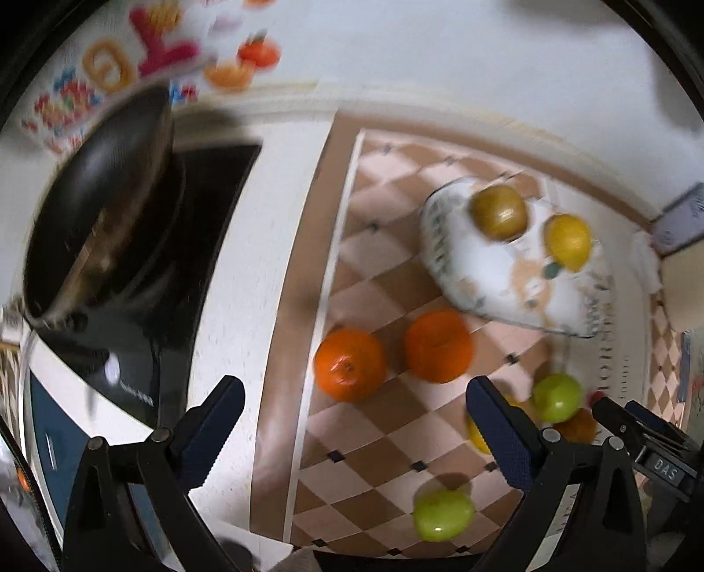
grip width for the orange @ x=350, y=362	6.2 centimetres.
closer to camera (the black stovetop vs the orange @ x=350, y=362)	The orange.
